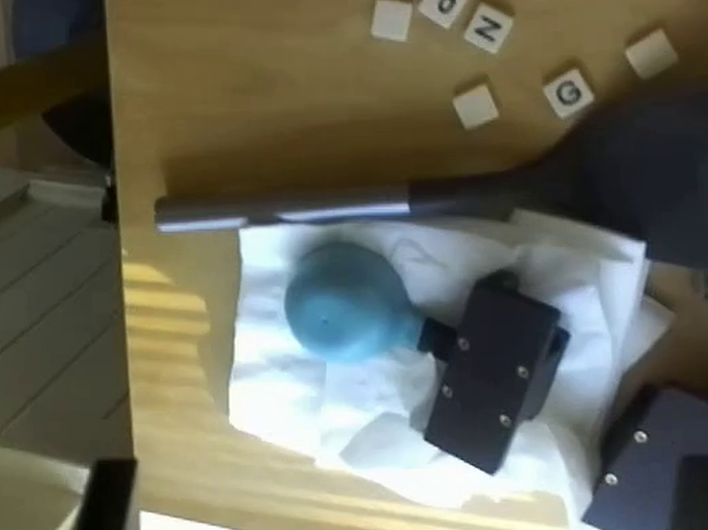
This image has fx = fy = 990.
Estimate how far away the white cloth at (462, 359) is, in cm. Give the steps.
Physical size ≈ 22.0 cm
Edges: (238, 312), (614, 392)
Size in the image = √((614 − 238)² + (392 − 312)²) = 384 px
Distance = focal length × physical size / size in the image = 990 × 22.0 / 384 = 56.7 cm
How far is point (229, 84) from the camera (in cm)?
56.1
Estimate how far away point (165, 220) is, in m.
0.587
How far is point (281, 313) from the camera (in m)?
0.595
